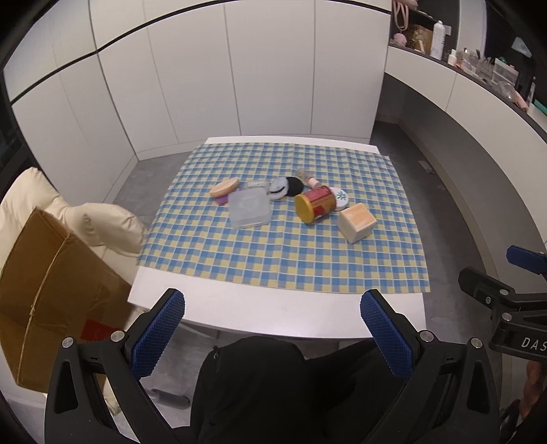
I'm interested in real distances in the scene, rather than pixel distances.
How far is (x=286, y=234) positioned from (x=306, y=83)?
3.541 feet

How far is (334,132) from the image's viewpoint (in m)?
1.269

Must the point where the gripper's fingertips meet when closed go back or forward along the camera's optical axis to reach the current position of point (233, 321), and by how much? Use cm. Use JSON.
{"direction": "forward", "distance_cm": 17.1}

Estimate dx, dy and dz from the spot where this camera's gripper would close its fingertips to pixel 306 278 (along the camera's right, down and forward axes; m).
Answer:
(0.058, 0.043, 0.209)

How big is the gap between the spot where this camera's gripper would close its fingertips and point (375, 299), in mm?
65

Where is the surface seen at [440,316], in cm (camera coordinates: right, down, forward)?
(75.0, 38.0, 64.8)

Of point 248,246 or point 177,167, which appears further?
point 177,167

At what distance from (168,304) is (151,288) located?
0.310 meters

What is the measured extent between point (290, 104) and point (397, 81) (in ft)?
3.835

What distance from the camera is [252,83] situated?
1003mm

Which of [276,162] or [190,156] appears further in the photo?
[190,156]

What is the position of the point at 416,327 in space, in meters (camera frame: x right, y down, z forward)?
(0.248, 0.165, 0.269)

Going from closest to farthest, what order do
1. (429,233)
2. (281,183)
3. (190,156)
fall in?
(281,183), (190,156), (429,233)

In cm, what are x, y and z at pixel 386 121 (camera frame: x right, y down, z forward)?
(113.2, -108.5, 164.6)

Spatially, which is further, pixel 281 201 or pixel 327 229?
pixel 281 201

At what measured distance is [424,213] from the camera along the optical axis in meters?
0.981

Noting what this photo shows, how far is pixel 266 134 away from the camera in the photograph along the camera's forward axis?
4.293ft

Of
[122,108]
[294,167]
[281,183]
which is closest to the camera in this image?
[281,183]

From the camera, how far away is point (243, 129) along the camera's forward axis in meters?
1.279

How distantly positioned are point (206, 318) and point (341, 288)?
0.735 ft

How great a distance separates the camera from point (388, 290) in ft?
1.026

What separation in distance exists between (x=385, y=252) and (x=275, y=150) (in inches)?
15.33

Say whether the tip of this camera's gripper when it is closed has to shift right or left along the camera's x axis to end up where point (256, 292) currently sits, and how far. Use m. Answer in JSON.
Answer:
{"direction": "left", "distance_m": 0.024}

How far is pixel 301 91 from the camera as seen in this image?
1.043 m

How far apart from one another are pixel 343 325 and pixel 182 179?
0.496 m

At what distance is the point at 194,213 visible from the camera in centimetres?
43.1

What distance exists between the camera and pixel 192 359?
2.096ft
